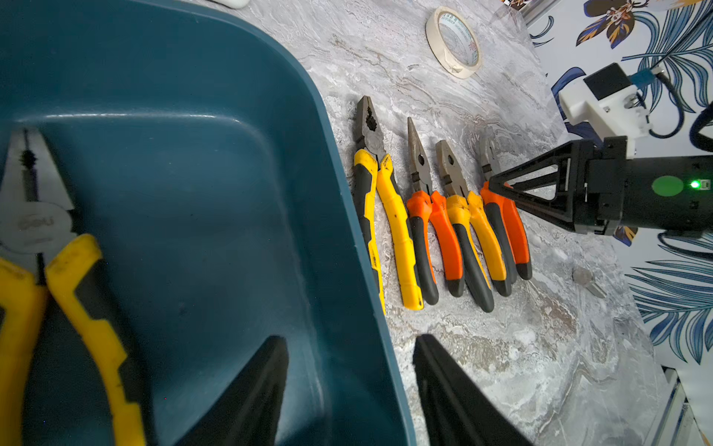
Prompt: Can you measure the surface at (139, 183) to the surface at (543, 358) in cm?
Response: 39.2

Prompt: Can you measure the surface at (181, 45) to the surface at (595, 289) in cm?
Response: 55.2

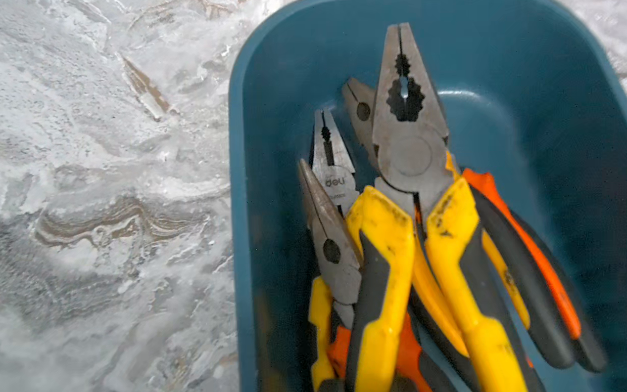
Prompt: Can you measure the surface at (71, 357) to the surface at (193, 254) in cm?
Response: 6.8

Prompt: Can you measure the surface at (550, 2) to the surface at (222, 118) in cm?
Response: 18.3

